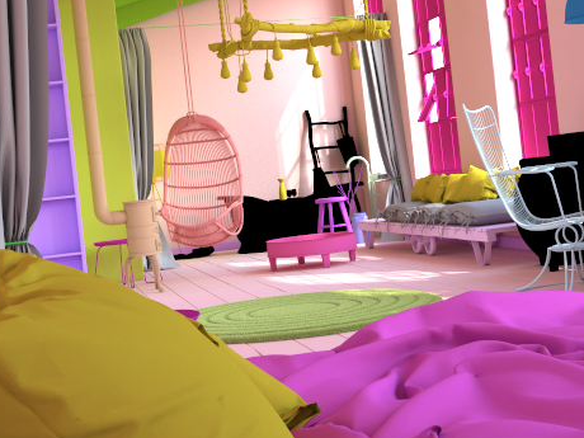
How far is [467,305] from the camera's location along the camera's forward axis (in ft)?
11.1

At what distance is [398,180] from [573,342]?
10622 mm

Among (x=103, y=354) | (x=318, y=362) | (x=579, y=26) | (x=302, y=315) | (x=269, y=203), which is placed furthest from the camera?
(x=269, y=203)

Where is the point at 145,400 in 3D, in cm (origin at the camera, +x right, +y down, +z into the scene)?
(-21, 26, 160)

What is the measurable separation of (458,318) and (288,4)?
12.2 metres

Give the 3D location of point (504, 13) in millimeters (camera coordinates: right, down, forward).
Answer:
(2005, -1941, 10608)

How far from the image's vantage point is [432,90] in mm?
13065

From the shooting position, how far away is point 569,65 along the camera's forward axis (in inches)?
358

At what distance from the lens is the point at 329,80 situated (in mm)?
15235

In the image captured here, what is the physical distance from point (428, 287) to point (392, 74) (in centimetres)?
579

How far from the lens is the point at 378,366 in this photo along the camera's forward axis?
296cm

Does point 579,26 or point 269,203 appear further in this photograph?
point 269,203

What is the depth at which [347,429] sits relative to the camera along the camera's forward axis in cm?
232

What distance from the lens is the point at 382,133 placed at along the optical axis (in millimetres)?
13380

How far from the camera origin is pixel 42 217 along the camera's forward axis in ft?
30.7

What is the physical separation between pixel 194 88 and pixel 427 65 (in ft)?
11.2

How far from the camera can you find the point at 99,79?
37.3 ft

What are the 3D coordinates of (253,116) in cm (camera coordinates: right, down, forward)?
(-52, -138, 1502)

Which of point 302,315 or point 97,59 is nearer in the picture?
point 302,315

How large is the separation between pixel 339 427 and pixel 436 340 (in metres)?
0.76

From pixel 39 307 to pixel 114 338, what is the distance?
119mm

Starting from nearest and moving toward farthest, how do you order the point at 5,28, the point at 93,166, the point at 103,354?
the point at 103,354
the point at 5,28
the point at 93,166
